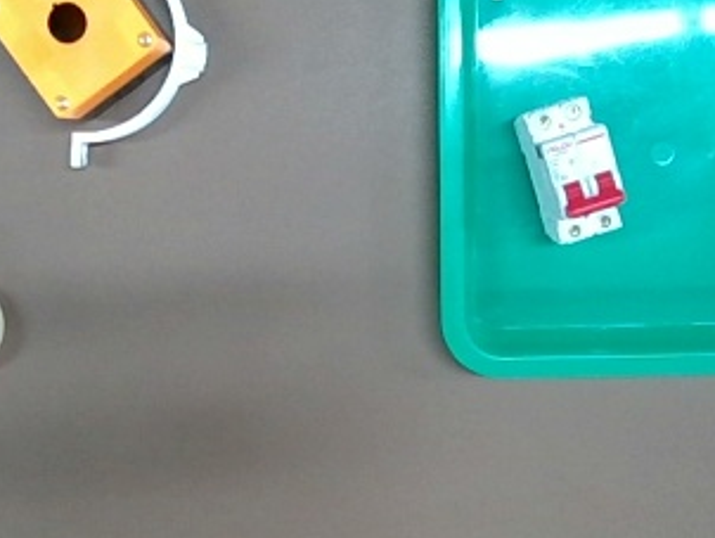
What is the maximum extent of the white breaker at (569, 150)? (in millimetres) Answer in a sentence.
=> Taking its longest dimension, the white breaker at (569, 150) measures about 76 mm.
Depth of the white breaker at (569, 150) from the viewer? (in millimetres) Answer in a sentence.
=> From where the picture was taken, the white breaker at (569, 150) is about 493 mm away.
Please work out how wide the white breaker at (569, 150) is. (in millimetres) Answer in a sentence.
=> For the white breaker at (569, 150), the width is 44 mm.
